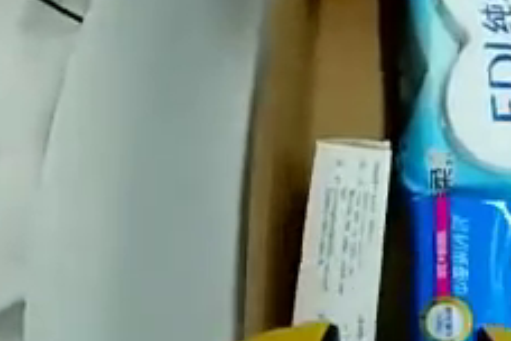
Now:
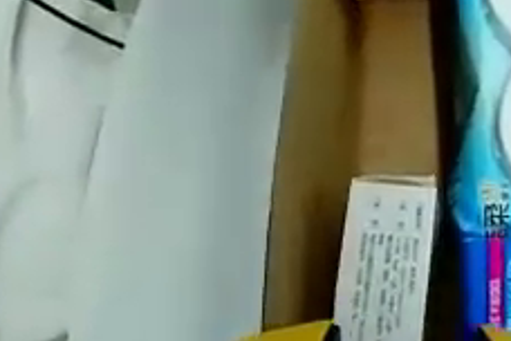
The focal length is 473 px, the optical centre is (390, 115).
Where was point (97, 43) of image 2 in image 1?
[56, 15]
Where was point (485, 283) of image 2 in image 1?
[432, 235]
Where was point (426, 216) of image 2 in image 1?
[383, 175]
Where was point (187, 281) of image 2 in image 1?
[146, 244]
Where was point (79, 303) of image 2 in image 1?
[40, 273]
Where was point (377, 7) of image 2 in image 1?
out of view
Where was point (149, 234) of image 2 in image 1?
[108, 199]
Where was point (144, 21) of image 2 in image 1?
out of view
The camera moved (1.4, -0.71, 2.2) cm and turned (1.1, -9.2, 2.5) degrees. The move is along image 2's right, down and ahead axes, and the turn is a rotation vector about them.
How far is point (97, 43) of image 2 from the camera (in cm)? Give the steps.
In image 1: (56, 15)
Lens distortion: too large to triangulate
Estimated depth ≈ 29.4 cm
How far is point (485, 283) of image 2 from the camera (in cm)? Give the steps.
In image 1: (432, 235)
Lens distortion: too large to triangulate
Estimated depth ≈ 13.8 cm
